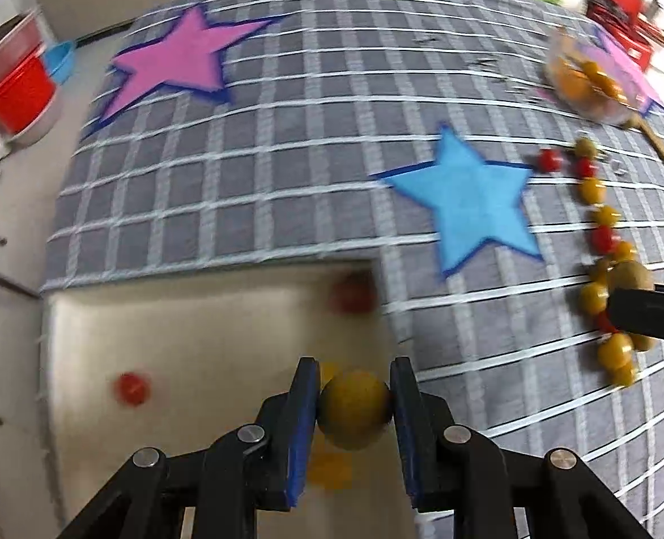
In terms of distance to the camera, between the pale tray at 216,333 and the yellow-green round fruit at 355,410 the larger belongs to the pale tray.
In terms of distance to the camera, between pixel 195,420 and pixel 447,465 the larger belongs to pixel 195,420.
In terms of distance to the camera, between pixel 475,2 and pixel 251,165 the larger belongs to pixel 475,2.
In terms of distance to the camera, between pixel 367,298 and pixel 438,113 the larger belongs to pixel 438,113.
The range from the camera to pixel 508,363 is 19.0 cm.
